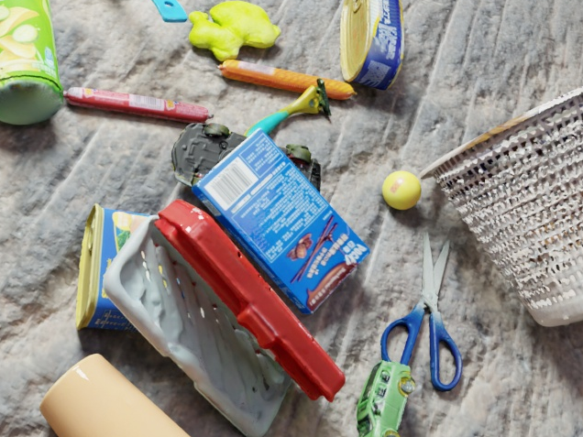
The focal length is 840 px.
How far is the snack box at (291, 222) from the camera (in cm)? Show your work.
Opposite edges: (224, 156), (338, 284)
Physical size ≈ 15.8 cm
Size in pixels = √((338 − 224)² + (284 − 156)²) = 171 px
Depth = focal length × physical size ÷ size in pixels = 840 × 15.8 ÷ 171 = 77.6 cm
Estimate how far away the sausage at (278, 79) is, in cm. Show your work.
Opposite edges: (218, 65), (354, 94)
Physical size ≈ 15.2 cm
Size in pixels = √((354 − 218)² + (94 − 65)²) = 139 px
Depth = focal length × physical size ÷ size in pixels = 840 × 15.2 ÷ 139 = 91.9 cm
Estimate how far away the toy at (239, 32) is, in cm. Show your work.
Opposite edges: (190, 42), (269, 18)
Physical size ≈ 9.1 cm
Size in pixels = √((269 − 190)² + (42 − 18)²) = 83 px
Depth = focal length × physical size ÷ size in pixels = 840 × 9.1 ÷ 83 = 92.1 cm
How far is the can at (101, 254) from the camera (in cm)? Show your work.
Opposite edges: (118, 210), (101, 329)
Physical size ≈ 10.1 cm
Size in pixels = √((118 − 101)² + (329 − 210)²) = 120 px
Depth = focal length × physical size ÷ size in pixels = 840 × 10.1 ÷ 120 = 70.7 cm
